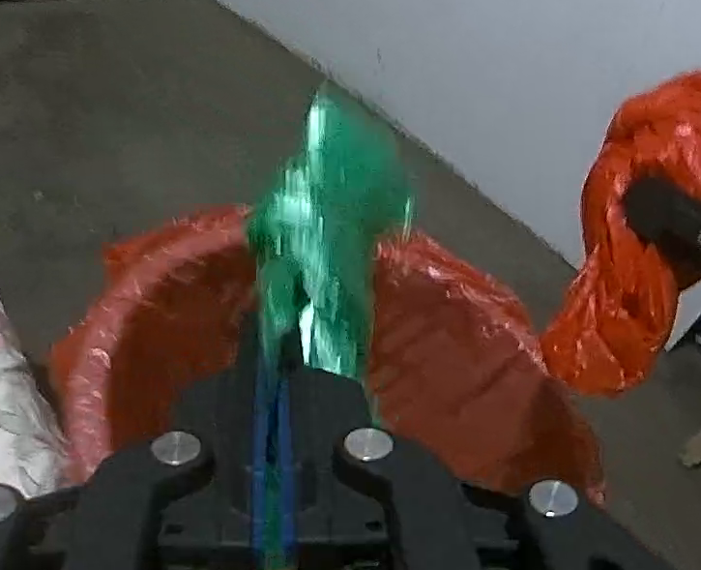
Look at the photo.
Which of the green wrapper located at [335, 222] and the red-lined bin located at [476, 357] is at the greater distance from the camera?
the red-lined bin
The floor located at [99, 105] — depth?
126.3 cm
Need depth of the point at [299, 56] from the camera.
183.4 cm
Estimate the camera's range to the point at [306, 269].
12.7 cm
Estimate the distance from the camera to the point at [212, 26].
179.6 cm
Could you tell me how far apart the red-lined bin located at [476, 357] and the point at [52, 184] really are?
95.1 cm
Judge whether the point at [433, 31] lies more than 86 cm away from the camera.
yes
